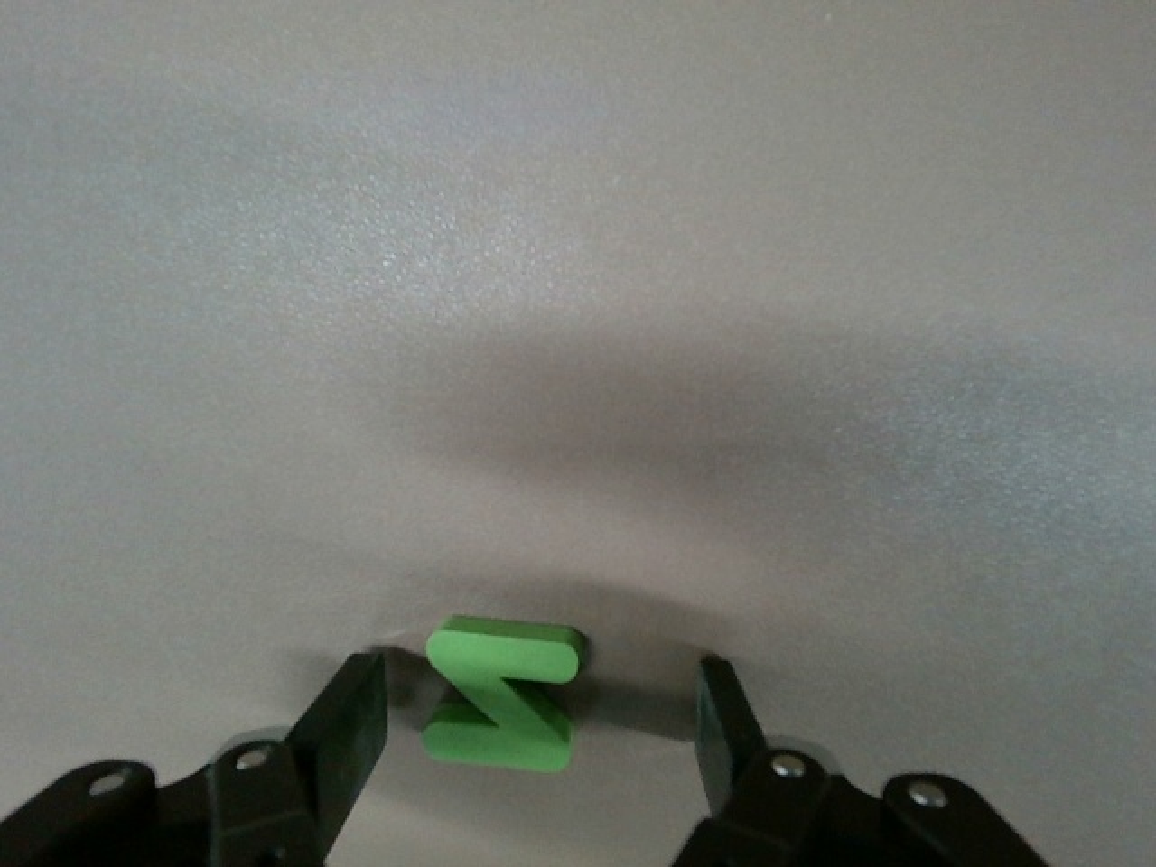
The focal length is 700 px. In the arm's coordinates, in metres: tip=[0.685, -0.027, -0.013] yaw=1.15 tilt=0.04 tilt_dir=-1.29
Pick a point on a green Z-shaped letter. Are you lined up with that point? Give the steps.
Green Z-shaped letter: pixel (503, 696)
Where the gripper would land: (539, 705)
Error right in the picture ≈ -0.006 m
Error up in the picture ≈ 0.011 m
Picture right, in the arm's axes = (cos(yaw), sin(yaw)) = (cos(1.15), sin(1.15)) = (0.408, 0.913)
Picture up, in the arm's axes = (-sin(yaw), cos(yaw)) = (-0.913, 0.408)
Move = error right × picture right + error up × picture up = -0.006 × (0.408, 0.913) + 0.011 × (-0.913, 0.408) = (-0.012, -0.001) m
Goal = tip + move = (0.685, -0.027) + (-0.012, -0.001) = (0.673, -0.028) m
Distance to move = √((-0.012)² + (-0.001)²) = 0.012 m
Lined up (within 0.02 m)? 0.012 < 0.02, so yes
